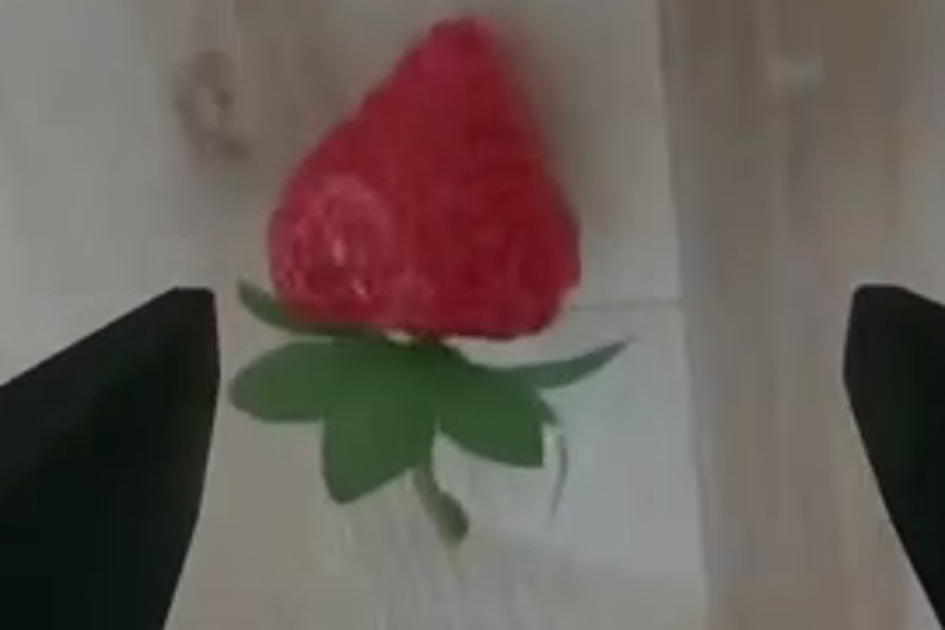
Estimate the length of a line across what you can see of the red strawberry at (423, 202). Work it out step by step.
Real size ≈ 3.1 cm
Opposite edges: (270, 266), (542, 154)
Size in the image = √((542 − 270)² + (266 − 154)²) = 294 px
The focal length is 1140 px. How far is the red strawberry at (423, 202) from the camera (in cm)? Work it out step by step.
Distance = focal length × real size / size in the image = 1140 × 3.1 / 294 = 12.0 cm
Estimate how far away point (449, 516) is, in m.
0.158
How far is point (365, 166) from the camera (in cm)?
11.6
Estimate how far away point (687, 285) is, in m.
0.141
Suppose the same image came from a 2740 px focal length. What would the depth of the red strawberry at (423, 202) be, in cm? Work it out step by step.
Distance = focal length × real size / size in the image = 2740 × 3.1 / 294 = 28.9 cm
